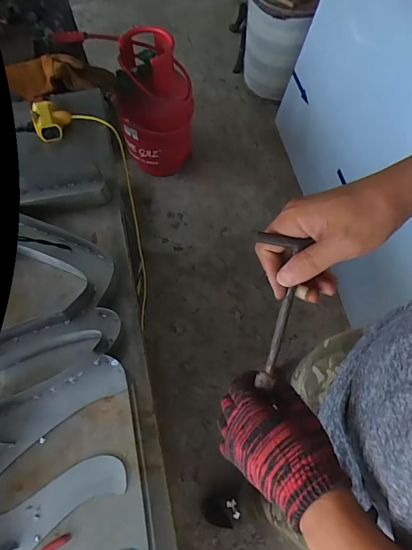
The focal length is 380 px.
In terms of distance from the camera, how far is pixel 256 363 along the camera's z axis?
1.461m

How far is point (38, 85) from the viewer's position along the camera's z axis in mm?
1229

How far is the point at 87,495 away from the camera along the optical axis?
0.590 meters

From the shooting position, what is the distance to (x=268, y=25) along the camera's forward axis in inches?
64.72

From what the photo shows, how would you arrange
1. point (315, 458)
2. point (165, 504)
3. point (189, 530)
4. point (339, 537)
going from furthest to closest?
point (189, 530) → point (165, 504) → point (315, 458) → point (339, 537)

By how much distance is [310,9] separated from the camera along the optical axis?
1592 millimetres

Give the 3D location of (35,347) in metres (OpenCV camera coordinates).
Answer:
(-0.305, 0.129, 0.681)

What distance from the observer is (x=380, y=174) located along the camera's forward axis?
31.3cm

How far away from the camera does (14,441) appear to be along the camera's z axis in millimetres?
620

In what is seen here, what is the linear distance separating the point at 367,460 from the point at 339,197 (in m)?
0.238

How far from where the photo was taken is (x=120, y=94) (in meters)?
1.314

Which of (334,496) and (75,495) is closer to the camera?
(334,496)

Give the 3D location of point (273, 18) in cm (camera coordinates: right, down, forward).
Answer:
(28.5, -107.3, 160.4)

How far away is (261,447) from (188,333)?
116.7 cm

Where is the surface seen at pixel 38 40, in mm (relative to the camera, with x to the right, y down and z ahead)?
(-552, -773, 1263)

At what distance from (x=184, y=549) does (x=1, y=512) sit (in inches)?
31.51

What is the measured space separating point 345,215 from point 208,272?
1.314m

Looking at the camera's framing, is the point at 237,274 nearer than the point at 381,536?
No

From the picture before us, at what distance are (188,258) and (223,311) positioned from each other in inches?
11.22

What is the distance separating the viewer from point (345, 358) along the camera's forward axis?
0.539 m

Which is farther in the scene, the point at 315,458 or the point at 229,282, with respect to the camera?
the point at 229,282

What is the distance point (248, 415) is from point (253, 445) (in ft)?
0.088

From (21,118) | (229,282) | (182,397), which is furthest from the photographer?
(229,282)
